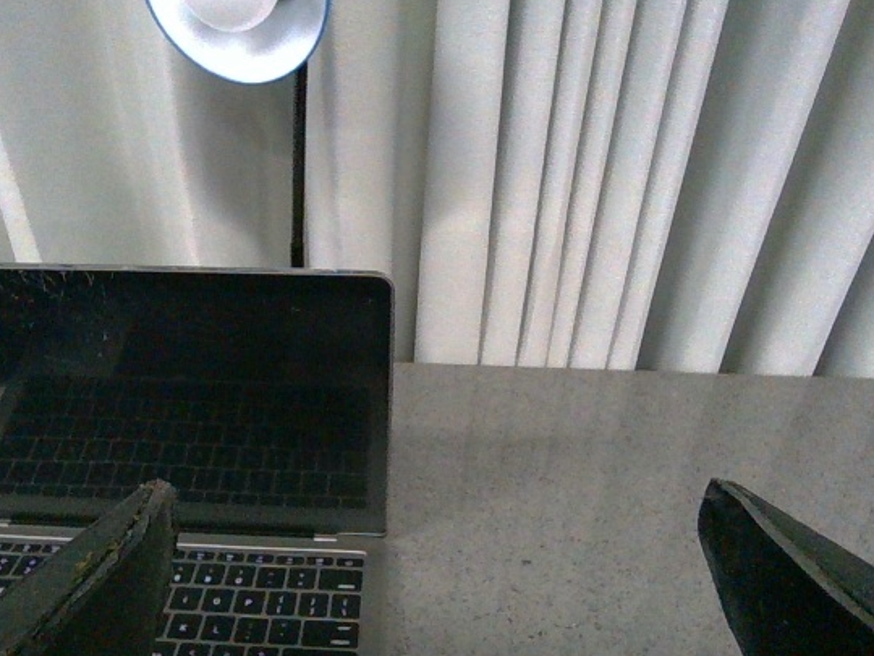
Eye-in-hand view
how far left right up down to get on the blue-rimmed shade
(in metres) Digits only. Positive means left and down. (0.087, -0.031)
Is the gripper going to be short of the blue-rimmed shade even after moving 0.52 m in the direction it points? Write 1 for yes and 0 for no. 0
